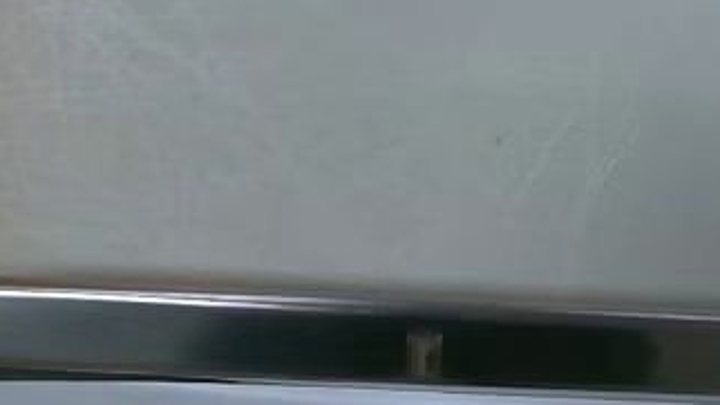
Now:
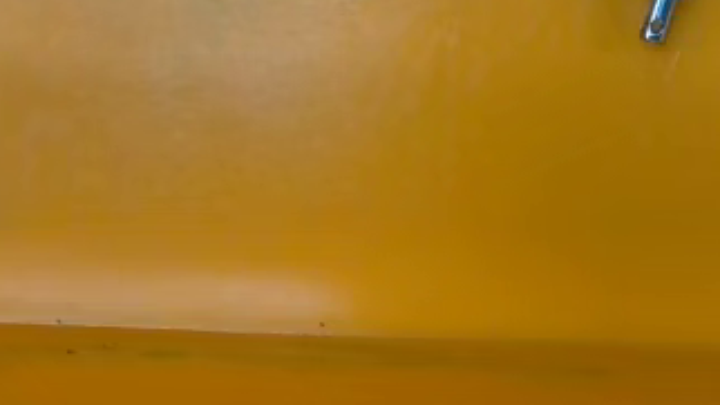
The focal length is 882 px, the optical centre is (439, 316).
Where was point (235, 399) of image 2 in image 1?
out of view
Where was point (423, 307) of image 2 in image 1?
out of view
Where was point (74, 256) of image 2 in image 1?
out of view
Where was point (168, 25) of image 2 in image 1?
out of view
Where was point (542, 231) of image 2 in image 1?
out of view
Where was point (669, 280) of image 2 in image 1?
out of view
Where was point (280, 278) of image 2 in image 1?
out of view
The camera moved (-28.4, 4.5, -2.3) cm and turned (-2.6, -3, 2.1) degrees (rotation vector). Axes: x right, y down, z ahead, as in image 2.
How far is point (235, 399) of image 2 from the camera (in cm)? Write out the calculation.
Match in image 1: out of view, so can't triangulate
Depth by eye ≈ 16.0 cm
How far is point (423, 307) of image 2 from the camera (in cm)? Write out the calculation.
Match in image 1: out of view, so can't triangulate
Depth by eye ≈ 18.4 cm
